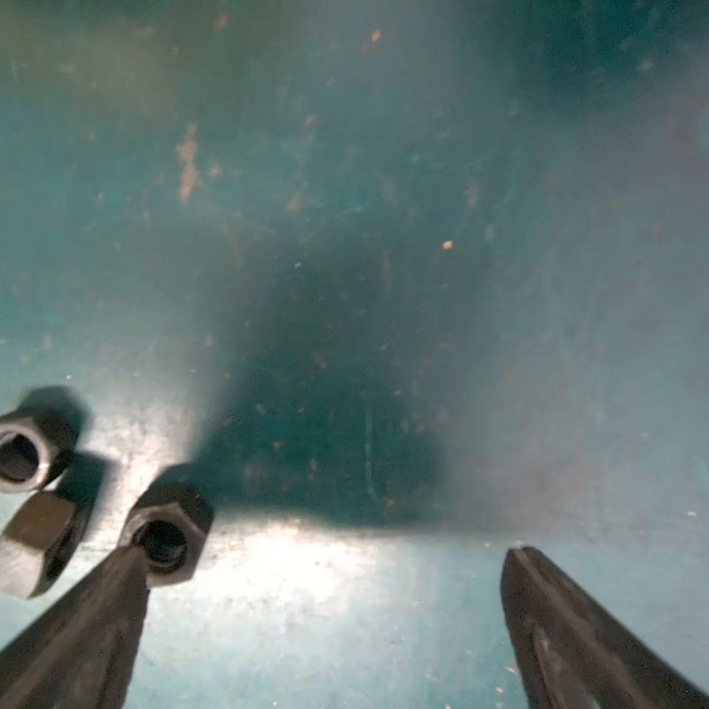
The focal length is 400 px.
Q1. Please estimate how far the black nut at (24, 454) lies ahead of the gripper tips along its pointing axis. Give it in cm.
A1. 2.0 cm

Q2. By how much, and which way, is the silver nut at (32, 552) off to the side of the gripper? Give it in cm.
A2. left 6.5 cm

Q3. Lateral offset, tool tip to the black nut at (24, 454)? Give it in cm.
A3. left 7.8 cm

